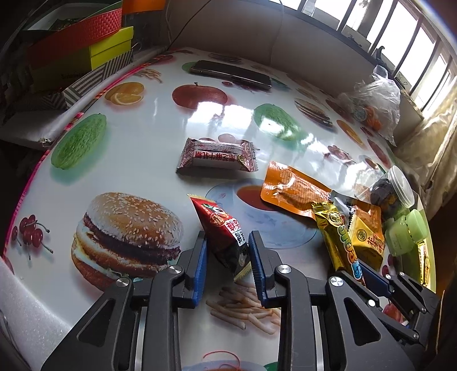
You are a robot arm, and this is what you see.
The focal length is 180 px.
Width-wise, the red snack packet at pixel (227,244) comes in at 0.9 inches.
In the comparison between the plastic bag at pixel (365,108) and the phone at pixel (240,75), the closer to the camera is the phone.
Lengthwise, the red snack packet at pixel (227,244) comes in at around 2.2 inches.
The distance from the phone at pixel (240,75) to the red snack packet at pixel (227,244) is 12.5 inches.
